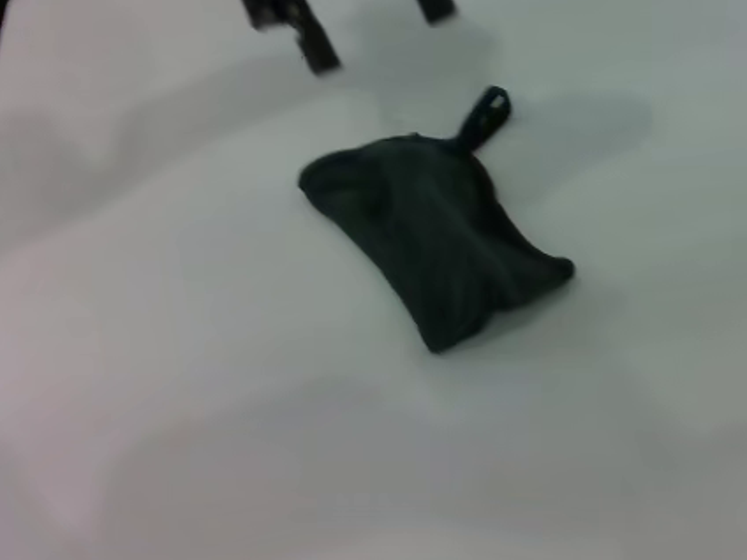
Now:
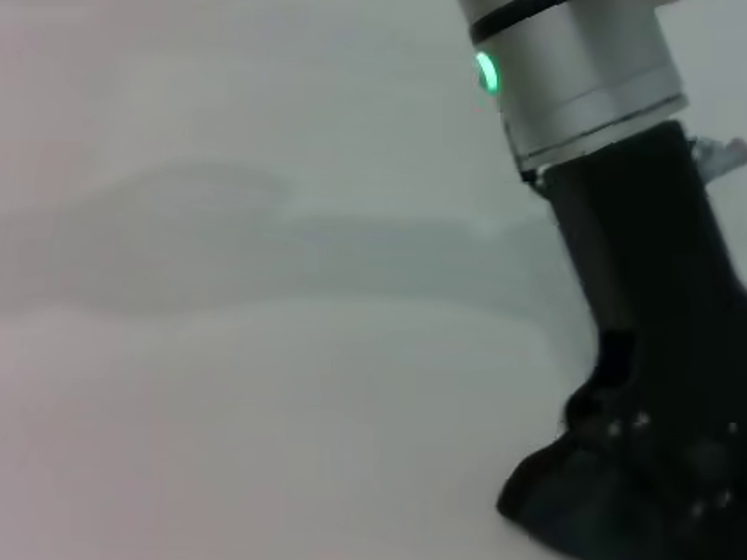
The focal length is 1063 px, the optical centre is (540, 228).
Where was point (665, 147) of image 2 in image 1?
moved
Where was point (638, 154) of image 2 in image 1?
moved
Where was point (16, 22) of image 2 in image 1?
[52, 12]
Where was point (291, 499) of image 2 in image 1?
[349, 489]
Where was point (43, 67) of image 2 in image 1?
[81, 58]
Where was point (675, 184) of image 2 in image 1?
moved
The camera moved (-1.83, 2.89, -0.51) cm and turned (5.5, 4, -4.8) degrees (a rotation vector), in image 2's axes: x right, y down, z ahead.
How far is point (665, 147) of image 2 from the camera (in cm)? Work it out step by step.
Match in image 1: it moved, so can't triangulate
Estimated depth: about 32.1 cm
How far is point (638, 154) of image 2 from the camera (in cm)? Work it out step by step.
Match in image 1: it moved, so can't triangulate
Estimated depth: about 31.8 cm
